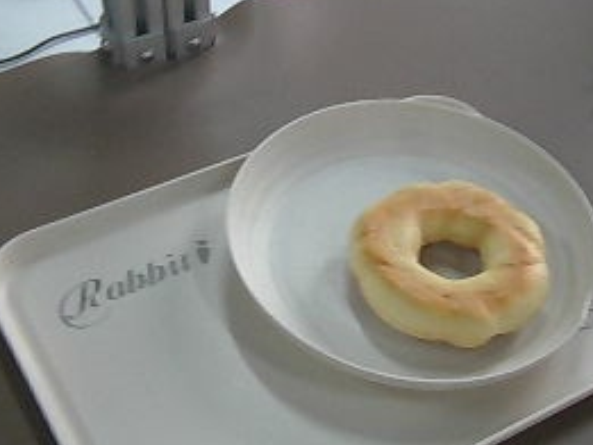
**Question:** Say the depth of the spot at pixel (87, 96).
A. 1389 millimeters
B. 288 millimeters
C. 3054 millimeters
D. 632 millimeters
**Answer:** D

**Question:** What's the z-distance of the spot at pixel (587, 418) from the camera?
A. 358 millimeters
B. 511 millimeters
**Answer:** B

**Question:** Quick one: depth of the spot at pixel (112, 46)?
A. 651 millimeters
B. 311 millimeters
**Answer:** A

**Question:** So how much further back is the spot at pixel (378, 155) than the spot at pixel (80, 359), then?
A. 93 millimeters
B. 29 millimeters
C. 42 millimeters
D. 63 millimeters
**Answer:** A

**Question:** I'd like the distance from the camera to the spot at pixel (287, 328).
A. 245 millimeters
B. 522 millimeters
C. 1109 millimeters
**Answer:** B

